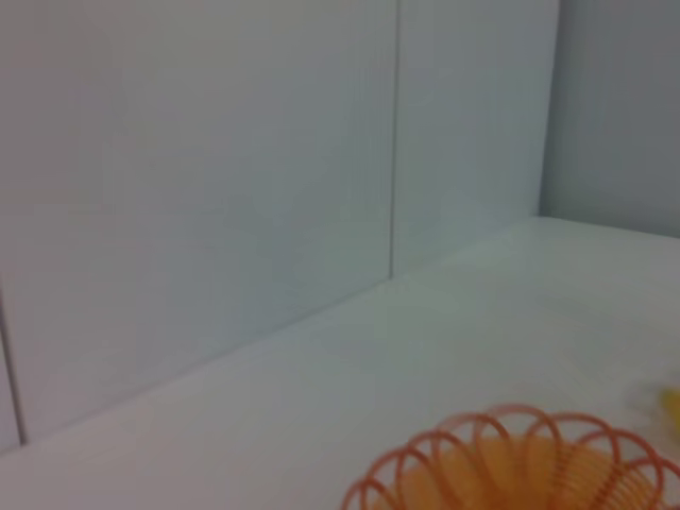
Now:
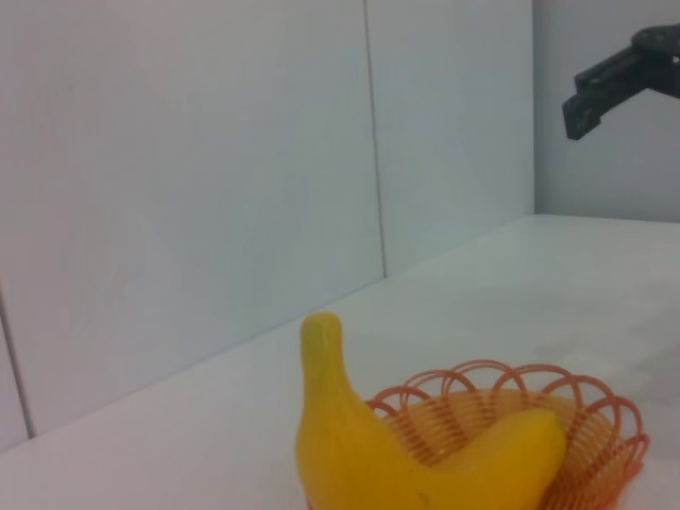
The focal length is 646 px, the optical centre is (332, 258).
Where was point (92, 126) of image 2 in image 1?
[106, 115]
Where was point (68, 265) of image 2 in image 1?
[72, 263]
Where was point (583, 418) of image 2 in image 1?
[620, 473]
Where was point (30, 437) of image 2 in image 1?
[22, 443]
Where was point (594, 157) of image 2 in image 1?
[605, 162]
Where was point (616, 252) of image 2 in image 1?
[625, 266]
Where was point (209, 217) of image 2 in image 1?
[221, 214]
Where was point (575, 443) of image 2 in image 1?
[608, 499]
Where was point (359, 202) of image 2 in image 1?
[372, 200]
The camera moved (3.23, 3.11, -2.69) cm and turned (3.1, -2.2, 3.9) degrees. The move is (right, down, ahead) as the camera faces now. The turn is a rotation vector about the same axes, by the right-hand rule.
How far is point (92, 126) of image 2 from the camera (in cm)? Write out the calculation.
In image 1: (106, 115)
Lens distortion: small
With the camera's turn undone = (106, 115) rotated by (-3.1, 2.2, -3.9) degrees = (128, 167)
Parallax in y = 167 - 126 = 41 px
Pixels from centre = 167 - 258 = -91 px
Depth = (focal length × move down - pixels from centre × move ahead) / parallax = (646 × 3.11 - (-91) × (-2.69)) / 41 = (2009.06 - 244.79) / 41 = 1764.27 / 41 = 43.0 cm
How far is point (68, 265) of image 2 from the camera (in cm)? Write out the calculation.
In image 1: (72, 263)
Lens distortion: small
With the camera's turn undone = (72, 263) rotated by (-3.1, 2.2, -3.9) degrees = (102, 314)
Parallax in y = 314 - 265 = 49 px
Pixels from centre = 314 - 258 = 56 px
Depth = (focal length × move down - pixels from centre × move ahead) / parallax = (646 × 3.11 - 56 × (-2.69)) / 49 = (2009.06 - (-150.64)) / 49 = 2159.7 / 49 = 44.1 cm
